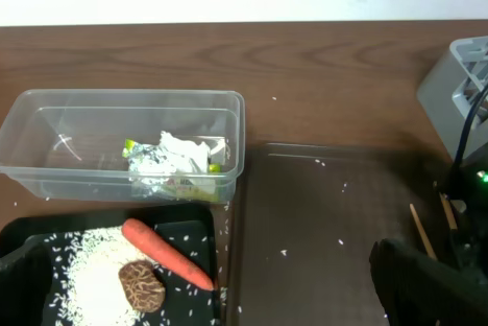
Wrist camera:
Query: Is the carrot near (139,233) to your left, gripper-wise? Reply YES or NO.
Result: YES
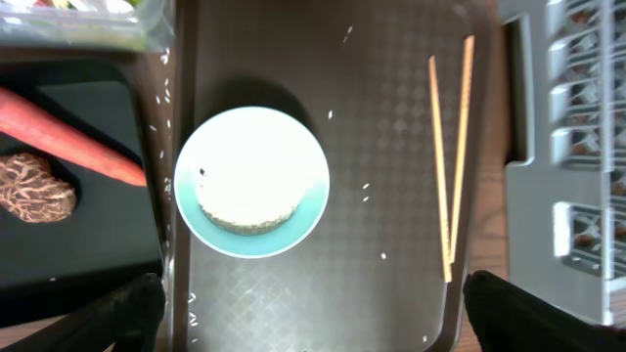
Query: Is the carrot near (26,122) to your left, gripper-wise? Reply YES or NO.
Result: YES
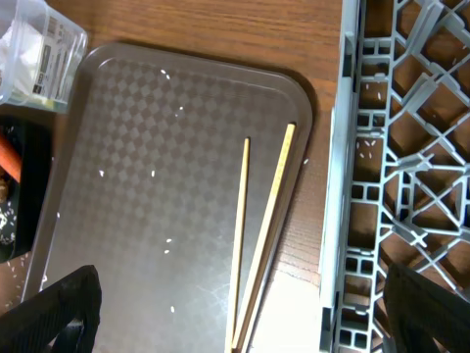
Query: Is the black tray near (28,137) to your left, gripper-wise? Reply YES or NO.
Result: YES
